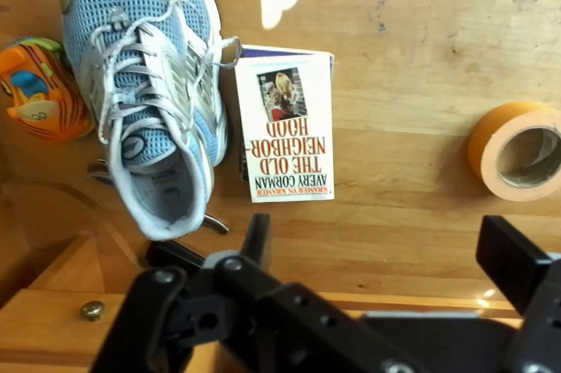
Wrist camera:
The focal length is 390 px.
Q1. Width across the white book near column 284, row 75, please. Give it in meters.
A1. 0.105

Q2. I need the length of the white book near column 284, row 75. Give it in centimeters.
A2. 18.5

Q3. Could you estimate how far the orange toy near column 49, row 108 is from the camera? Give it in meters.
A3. 0.438

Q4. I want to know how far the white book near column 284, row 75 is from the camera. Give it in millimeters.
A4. 430

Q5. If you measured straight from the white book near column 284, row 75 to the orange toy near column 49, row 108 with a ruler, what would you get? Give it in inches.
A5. 10.5

